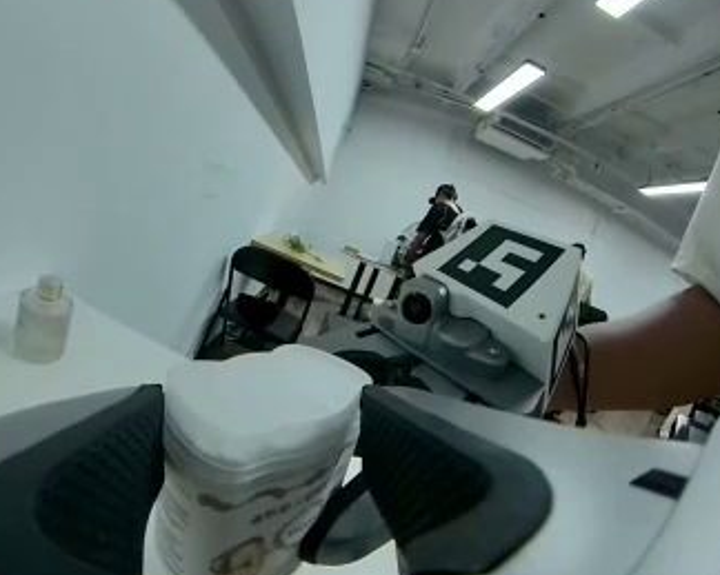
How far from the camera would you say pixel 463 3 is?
2472mm

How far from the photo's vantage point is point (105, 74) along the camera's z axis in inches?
13.41

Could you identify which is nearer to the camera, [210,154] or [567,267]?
[567,267]

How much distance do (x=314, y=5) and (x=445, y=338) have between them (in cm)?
98.6

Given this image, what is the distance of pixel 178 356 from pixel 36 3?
0.527m

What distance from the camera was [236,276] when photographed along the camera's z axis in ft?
5.675

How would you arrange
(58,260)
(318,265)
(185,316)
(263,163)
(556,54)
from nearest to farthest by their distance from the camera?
(58,260) → (185,316) → (263,163) → (318,265) → (556,54)

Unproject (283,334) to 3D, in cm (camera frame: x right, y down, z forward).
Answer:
(-38.1, 24.6, 170.8)

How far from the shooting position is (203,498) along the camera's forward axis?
9.6 cm

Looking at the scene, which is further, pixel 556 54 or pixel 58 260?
pixel 556 54

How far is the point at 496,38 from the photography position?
2.861 m

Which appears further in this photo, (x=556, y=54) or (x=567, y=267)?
(x=556, y=54)

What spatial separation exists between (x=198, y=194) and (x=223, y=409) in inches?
38.49

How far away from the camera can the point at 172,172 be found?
69.1 centimetres

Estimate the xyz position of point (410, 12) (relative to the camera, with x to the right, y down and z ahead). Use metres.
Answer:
(0.631, -2.526, 2.606)

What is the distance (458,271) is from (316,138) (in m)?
2.021

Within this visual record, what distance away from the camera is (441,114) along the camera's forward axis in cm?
454.8

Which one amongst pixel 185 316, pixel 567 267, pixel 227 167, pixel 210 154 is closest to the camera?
pixel 567 267

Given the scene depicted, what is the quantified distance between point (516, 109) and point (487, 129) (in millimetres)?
462

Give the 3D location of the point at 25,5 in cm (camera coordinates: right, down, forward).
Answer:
(-34.4, -30.0, 16.2)

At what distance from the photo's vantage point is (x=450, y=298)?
189 millimetres

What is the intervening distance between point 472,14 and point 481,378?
12.014 ft

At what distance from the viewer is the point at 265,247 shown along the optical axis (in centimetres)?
195.3
